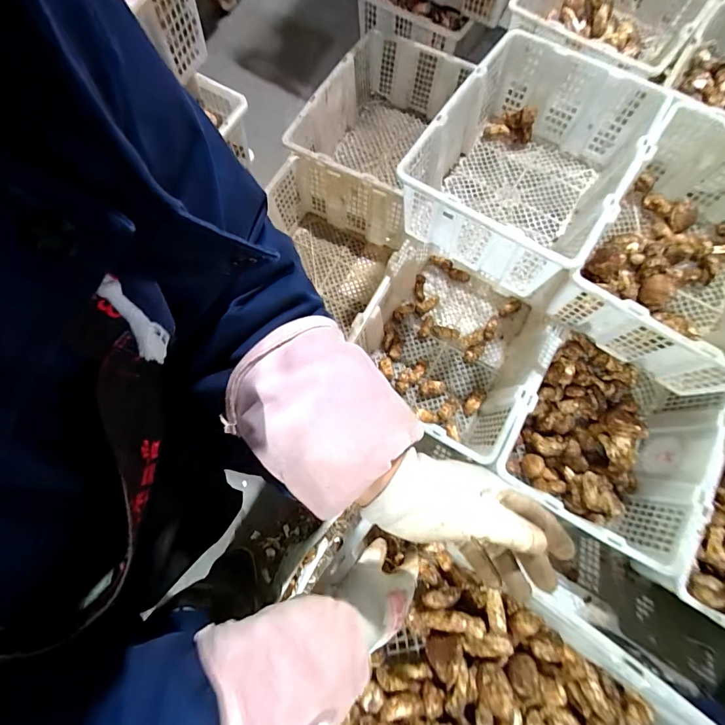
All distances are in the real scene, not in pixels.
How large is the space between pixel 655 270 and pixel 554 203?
0.826 ft

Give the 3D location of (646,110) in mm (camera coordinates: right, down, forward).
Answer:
(575, -511, 744)

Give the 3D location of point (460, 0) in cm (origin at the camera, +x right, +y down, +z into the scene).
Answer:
(26.9, -99.6, 101.1)

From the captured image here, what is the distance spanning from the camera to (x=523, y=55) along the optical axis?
0.791m

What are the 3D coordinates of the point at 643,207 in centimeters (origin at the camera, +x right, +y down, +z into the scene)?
(63.1, -34.7, 82.5)

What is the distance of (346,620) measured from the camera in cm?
33.9

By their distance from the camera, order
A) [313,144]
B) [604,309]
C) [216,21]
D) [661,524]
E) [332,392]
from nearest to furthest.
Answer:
[332,392] < [604,309] < [661,524] < [313,144] < [216,21]

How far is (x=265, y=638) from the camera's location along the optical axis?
31.2cm

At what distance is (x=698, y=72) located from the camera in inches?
34.15

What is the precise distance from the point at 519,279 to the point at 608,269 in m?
0.175

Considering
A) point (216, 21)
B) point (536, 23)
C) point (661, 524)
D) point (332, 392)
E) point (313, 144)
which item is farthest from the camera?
point (216, 21)

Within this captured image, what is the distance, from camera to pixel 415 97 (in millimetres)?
1087

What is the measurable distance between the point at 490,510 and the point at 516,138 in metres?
0.935

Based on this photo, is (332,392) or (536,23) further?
(536,23)

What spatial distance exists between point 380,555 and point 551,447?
1.687ft

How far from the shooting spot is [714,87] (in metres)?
0.864

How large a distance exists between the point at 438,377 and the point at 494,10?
976 millimetres

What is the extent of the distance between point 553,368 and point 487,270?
29.7 centimetres

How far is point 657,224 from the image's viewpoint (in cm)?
77.7

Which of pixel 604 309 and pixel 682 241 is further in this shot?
pixel 682 241

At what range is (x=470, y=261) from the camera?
765mm

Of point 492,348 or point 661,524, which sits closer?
point 661,524

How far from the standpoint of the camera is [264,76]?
3.920ft
